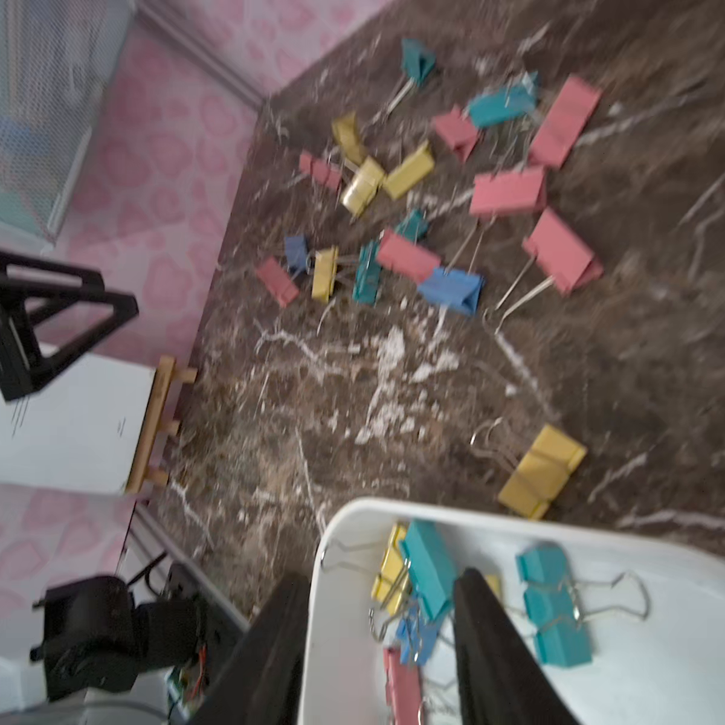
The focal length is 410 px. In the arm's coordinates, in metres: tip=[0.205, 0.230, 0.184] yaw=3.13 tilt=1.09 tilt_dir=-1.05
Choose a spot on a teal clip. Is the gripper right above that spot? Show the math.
Teal clip: pixel (424, 550)
Where the gripper would land: (609, 574)
Gap right in the image ≈ -0.095 m
Gap up in the image ≈ 0.010 m
Image right, in the arm's axes = (cos(yaw), sin(yaw)) = (cos(3.13), sin(3.13)) = (-1.000, 0.012)
Image up, in the arm's axes = (-sin(yaw), cos(yaw)) = (-0.012, -1.000)
Move = gap right × image right + gap up × image up = -0.095 × (-1.000, 0.012) + 0.010 × (-0.012, -1.000) = (0.095, -0.011) m
Target = tip + move = (0.205, 0.230) + (0.095, -0.011) = (0.300, 0.219) m
Distance to move = √(0.095² + (-0.011)²) = 0.096 m
Lined up (within 0.02 m)? 0.096 ≥ 0.02, so no
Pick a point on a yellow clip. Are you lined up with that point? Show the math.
Yellow clip: pixel (416, 167)
Where the gripper would land: (609, 574)
Gap right in the image ≈ -0.100 m
Gap up in the image ≈ 0.325 m
Image right, in the arm's axes = (cos(yaw), sin(yaw)) = (cos(3.13), sin(3.13)) = (-1.000, 0.012)
Image up, in the arm's axes = (-sin(yaw), cos(yaw)) = (-0.012, -1.000)
Move = gap right × image right + gap up × image up = -0.100 × (-1.000, 0.012) + 0.325 × (-0.012, -1.000) = (0.096, -0.326) m
Target = tip + move = (0.205, 0.230) + (0.096, -0.326) = (0.301, -0.096) m
Distance to move = √(0.096² + (-0.326)²) = 0.340 m
Lined up (within 0.02 m)? 0.340 ≥ 0.02, so no
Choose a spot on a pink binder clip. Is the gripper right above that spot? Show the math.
Pink binder clip: pixel (577, 99)
Where the gripper would land: (609, 574)
Gap right in the image ≈ 0.041 m, ignoring height (the point only appears left of the landing spot because of the viewpoint)
Gap up in the image ≈ 0.280 m
Image right, in the arm's axes = (cos(yaw), sin(yaw)) = (cos(3.13), sin(3.13)) = (-1.000, 0.012)
Image up, in the arm's axes = (-sin(yaw), cos(yaw)) = (-0.012, -1.000)
Move = gap right × image right + gap up × image up = 0.041 × (-1.000, 0.012) + 0.280 × (-0.012, -1.000) = (-0.044, -0.280) m
Target = tip + move = (0.205, 0.230) + (-0.044, -0.280) = (0.161, -0.050) m
Distance to move = √((-0.044)² + (-0.280)²) = 0.283 m
Lined up (within 0.02 m)? 0.283 ≥ 0.02, so no
